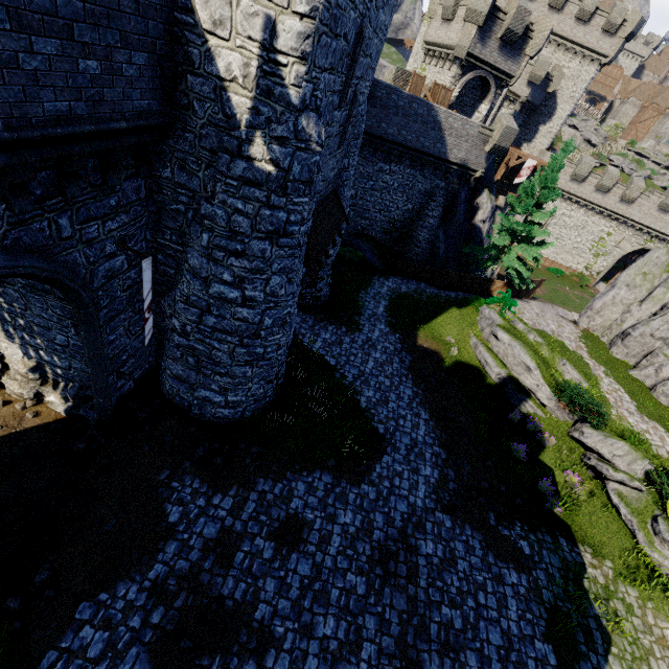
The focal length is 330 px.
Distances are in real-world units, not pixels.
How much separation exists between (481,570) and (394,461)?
162 inches

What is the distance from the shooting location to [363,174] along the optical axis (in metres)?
22.8

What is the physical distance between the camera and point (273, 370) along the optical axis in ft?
38.4

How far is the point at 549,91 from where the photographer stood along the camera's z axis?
3609 cm

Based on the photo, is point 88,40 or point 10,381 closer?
point 88,40

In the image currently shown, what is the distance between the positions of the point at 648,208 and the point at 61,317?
52176 mm

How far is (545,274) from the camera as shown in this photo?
40.6 m

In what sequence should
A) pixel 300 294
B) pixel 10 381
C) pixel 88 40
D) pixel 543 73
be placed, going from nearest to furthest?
pixel 88 40, pixel 10 381, pixel 300 294, pixel 543 73

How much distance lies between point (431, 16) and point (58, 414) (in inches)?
1346

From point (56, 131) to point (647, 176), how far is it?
89.1 metres

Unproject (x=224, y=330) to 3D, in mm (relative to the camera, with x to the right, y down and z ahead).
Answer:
(-3196, -106, 9695)

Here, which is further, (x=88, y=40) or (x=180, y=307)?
(x=180, y=307)

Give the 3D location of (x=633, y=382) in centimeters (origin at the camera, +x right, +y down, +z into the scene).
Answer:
(1700, 270, 1898)

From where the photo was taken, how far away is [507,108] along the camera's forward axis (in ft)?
120

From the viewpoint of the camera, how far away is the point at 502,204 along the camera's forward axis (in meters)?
45.5

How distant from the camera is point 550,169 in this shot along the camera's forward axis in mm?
21297

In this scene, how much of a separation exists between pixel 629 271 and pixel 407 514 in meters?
23.2

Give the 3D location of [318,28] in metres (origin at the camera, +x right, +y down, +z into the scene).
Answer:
(-0.30, -5.73, 6.27)

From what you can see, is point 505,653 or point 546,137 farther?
point 546,137

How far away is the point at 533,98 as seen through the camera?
36.2 meters

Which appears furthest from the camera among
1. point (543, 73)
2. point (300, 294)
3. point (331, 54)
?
point (543, 73)

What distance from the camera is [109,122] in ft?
19.5

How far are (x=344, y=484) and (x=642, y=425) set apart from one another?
14899 mm
